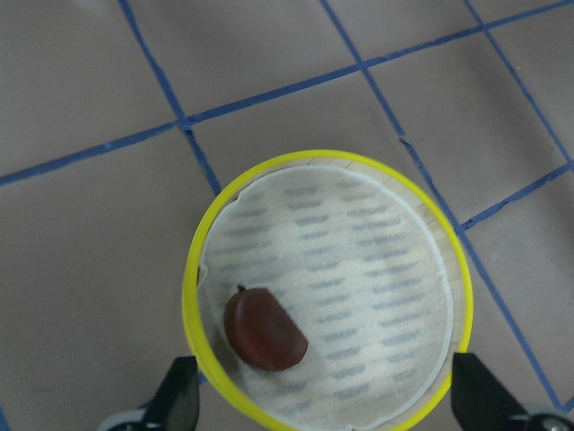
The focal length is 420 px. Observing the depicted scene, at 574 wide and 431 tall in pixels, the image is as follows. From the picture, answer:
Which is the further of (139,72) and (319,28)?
(319,28)

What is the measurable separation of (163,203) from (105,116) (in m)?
0.105

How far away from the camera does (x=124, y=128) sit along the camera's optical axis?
1.356 ft

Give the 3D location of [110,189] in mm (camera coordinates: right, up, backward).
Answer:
(-169, 26, -394)

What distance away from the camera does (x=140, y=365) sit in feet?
1.191

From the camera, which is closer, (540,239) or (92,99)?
(92,99)

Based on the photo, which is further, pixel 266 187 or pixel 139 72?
pixel 139 72

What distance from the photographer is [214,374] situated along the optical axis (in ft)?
0.886

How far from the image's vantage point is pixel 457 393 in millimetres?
141

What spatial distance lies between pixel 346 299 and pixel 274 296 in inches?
2.38

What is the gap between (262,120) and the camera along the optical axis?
461mm

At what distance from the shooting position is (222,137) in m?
0.442

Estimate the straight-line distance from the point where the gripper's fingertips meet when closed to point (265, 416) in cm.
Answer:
14.0

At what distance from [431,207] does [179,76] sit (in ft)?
0.966

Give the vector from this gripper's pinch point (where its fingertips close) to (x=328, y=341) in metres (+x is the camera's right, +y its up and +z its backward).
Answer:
(0.018, -0.040, -0.165)

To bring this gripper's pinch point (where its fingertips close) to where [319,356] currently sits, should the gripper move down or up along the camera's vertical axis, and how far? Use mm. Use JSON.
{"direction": "down", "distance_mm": 49}

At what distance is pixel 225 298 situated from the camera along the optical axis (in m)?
0.311

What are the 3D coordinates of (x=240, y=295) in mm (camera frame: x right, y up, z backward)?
(-36, -58, -308)

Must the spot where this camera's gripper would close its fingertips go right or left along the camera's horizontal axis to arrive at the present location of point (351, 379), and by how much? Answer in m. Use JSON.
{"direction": "right", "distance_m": 0.035}

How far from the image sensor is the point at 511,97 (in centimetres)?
59.0

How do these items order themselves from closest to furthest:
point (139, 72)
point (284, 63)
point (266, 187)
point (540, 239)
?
point (266, 187)
point (139, 72)
point (284, 63)
point (540, 239)

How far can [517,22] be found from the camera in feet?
2.104

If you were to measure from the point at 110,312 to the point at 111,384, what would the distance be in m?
0.061

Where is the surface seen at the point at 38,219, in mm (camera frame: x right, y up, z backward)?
(-223, -2, -369)

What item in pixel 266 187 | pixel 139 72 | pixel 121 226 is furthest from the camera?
pixel 139 72

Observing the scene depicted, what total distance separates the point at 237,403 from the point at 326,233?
147 millimetres

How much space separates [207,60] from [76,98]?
0.142 meters
